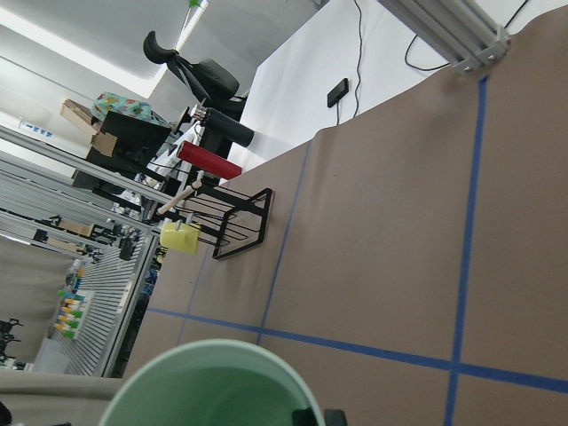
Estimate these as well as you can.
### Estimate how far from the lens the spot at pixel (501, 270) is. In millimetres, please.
I'd say 414 mm.

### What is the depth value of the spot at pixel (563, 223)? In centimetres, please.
Around 37.9 cm.

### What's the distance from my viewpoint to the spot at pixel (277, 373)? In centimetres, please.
Close to 19.1 cm.

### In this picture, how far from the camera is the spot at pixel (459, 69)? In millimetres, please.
Its depth is about 559 mm.

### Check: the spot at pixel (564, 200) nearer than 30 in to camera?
Yes

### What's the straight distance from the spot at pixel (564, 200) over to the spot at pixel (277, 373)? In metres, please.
About 0.342 m, straight-line.

